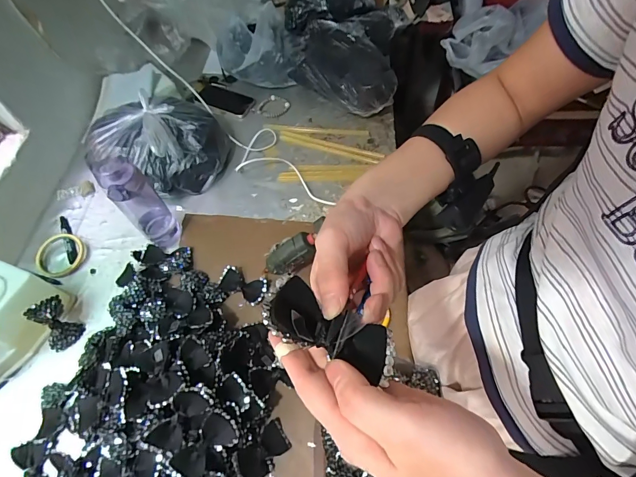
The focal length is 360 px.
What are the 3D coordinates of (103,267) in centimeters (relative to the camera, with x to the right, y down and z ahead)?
(-43.5, 5.8, 76.2)

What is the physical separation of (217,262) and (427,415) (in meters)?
0.628

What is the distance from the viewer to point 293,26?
3.167 feet

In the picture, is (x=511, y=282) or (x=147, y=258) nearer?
(x=511, y=282)

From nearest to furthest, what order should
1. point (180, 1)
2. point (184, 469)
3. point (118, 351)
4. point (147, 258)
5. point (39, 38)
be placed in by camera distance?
point (184, 469), point (118, 351), point (147, 258), point (39, 38), point (180, 1)

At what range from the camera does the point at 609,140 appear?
0.764 feet

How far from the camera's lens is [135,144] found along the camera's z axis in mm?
770

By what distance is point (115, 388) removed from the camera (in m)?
0.531

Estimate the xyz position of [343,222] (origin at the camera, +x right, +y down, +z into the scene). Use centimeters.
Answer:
(2.0, -1.2, 27.7)

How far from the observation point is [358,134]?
0.910 meters

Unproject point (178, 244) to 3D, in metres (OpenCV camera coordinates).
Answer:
(-0.294, 0.013, 0.782)

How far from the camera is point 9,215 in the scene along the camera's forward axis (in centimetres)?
74.9

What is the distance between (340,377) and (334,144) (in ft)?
2.479

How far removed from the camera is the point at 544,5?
3.494ft

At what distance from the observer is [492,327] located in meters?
0.358

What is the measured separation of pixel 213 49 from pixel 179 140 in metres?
0.523

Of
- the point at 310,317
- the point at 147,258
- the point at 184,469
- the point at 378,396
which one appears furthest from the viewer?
the point at 147,258

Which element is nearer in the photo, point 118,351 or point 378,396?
point 378,396

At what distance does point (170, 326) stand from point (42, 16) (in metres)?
0.718

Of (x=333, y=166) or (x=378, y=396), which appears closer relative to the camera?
(x=378, y=396)

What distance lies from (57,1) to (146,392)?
78.7cm

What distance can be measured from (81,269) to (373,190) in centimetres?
69.7

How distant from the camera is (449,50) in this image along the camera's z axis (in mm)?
1041
